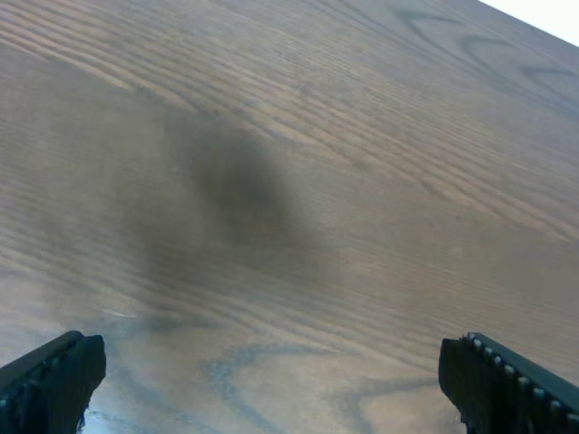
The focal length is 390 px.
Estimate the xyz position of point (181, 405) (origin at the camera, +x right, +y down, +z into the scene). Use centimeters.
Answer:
(-7.8, 13.6, 27.8)

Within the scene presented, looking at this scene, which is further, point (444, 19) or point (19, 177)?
point (444, 19)

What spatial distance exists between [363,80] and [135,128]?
0.255m

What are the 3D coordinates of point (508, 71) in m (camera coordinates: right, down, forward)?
(0.295, -0.196, 0.536)

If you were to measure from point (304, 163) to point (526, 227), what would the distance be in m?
0.268

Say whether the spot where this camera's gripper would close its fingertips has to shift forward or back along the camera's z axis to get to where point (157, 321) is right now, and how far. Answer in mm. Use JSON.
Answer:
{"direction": "forward", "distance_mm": 197}

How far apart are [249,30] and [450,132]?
255 mm

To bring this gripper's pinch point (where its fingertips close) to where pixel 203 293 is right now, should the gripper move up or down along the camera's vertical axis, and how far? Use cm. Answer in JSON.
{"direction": "down", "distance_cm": 2.7}

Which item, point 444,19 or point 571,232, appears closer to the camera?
point 571,232

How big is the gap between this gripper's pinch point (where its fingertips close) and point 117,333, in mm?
228

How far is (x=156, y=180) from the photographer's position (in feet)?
1.081

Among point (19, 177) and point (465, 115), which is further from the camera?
point (465, 115)

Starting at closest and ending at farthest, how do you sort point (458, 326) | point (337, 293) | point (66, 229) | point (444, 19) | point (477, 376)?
point (477, 376)
point (66, 229)
point (337, 293)
point (458, 326)
point (444, 19)

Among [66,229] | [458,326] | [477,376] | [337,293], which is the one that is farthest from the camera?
[458,326]

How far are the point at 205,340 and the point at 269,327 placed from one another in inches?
2.05

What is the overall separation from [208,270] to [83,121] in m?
0.167

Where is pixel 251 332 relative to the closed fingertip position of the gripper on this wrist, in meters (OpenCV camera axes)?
(-0.026, 0.058, 0.217)

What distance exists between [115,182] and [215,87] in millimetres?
136

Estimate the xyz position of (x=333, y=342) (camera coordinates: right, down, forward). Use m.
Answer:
(0.037, 0.106, 0.331)

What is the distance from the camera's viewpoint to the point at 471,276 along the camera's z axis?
400mm

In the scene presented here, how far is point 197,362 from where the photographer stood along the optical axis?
0.957 feet

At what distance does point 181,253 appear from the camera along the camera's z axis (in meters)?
0.315

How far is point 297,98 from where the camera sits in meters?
0.407

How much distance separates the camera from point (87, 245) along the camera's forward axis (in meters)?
0.294

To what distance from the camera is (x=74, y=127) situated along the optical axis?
0.322 meters

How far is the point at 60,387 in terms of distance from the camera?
83 mm

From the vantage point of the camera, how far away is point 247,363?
30.3 cm
